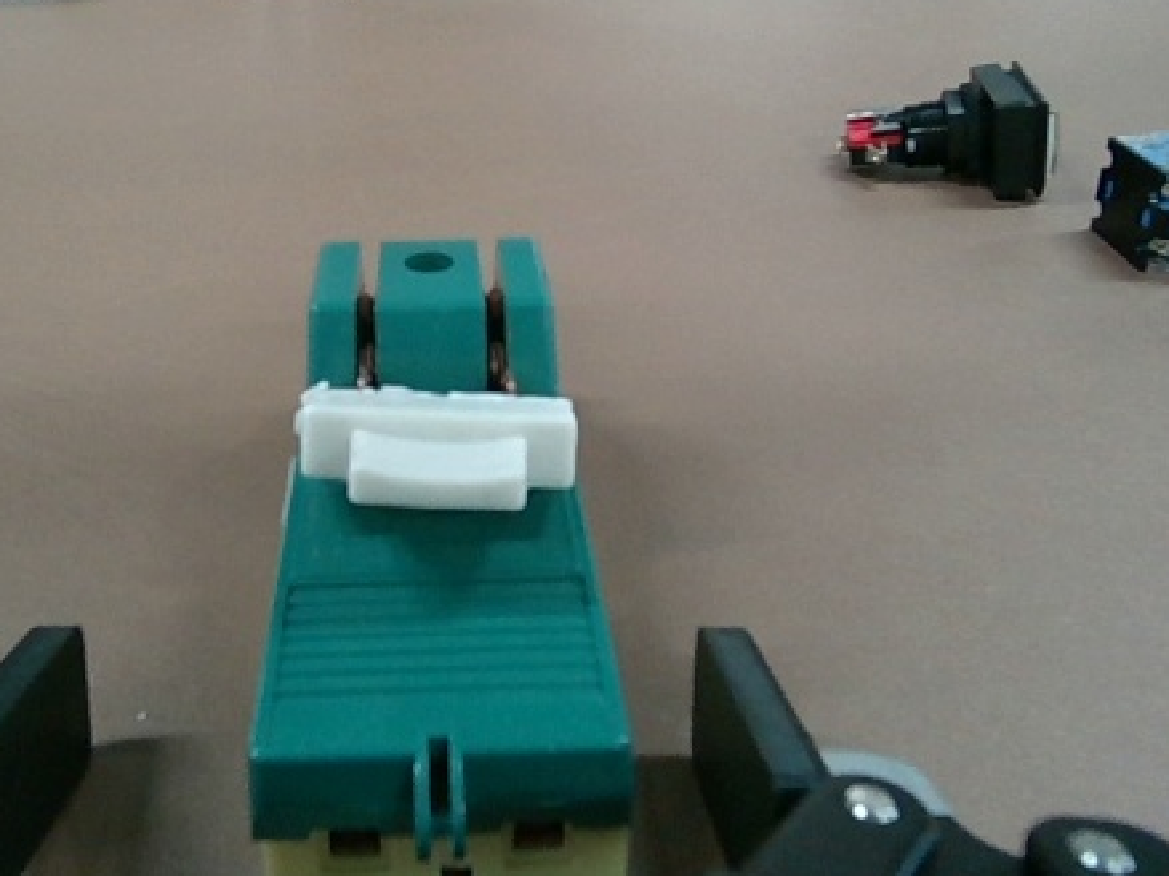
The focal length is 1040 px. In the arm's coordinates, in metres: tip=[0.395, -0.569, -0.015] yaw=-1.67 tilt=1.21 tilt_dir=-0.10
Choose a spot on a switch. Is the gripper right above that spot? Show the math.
Switch: at (438, 619)
Where the gripper would land: (390, 686)
Offset right in the picture ≈ 0.009 m
Offset up in the picture ≈ -0.020 m (as if seen from straight overhead; perspective puts the point's pixel above the landing spot)
Picture right, in the arm's axes = (cos(yaw), sin(yaw)) = (cos(-1.67), sin(-1.67)) = (-0.099, -0.995)
Picture up, in the arm's axes = (-sin(yaw), cos(yaw)) = (0.995, -0.099)
Move = offset right · picture right + offset up · picture up = 0.009 · (-0.099, -0.995) + (-0.020) · (0.995, -0.099) = (-0.021, -0.007) m
Goal = tip + move = (0.395, -0.569) + (-0.021, -0.007) = (0.374, -0.576) m
Length of the move = √((-0.021)² + (-0.007)²) = 0.022 m
Lined up (within 0.02 m)? 0.022 ≥ 0.02, so no
